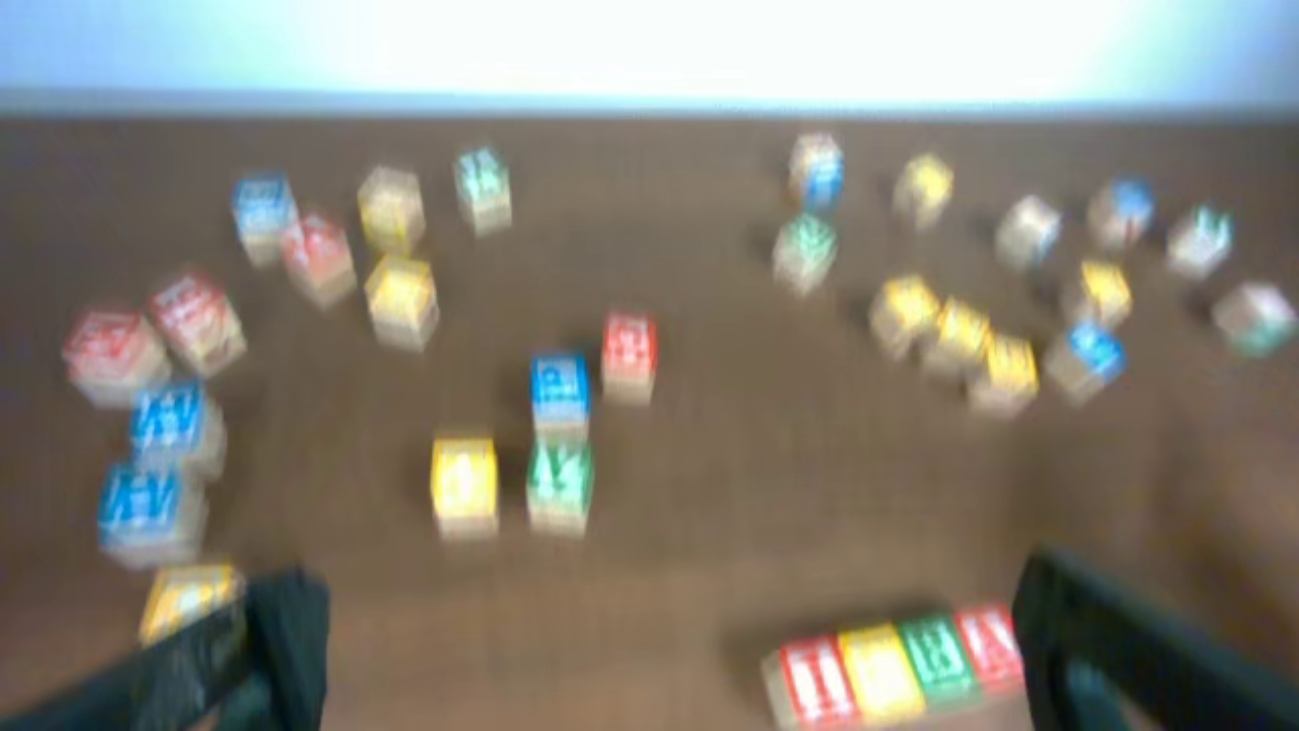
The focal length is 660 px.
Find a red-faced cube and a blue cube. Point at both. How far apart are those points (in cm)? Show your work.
Red-faced cube: pixel (630, 366), depth ~ 38.9 cm
Blue cube: pixel (561, 386), depth ~ 37.2 cm
Offset in the image plane ~ 4.0 cm
Depth offset = 38.9 - 37.2 = 1.7 cm
Total distance = sqrt(offset in the image plane**2 + depth offset**2) = sqrt(4.0**2 + 1.7**2) = 4.3 cm
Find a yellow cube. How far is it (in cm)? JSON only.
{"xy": [195, 589], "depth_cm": 28.7}
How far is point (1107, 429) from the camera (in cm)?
43.9
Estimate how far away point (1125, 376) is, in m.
0.469
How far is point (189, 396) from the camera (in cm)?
34.3
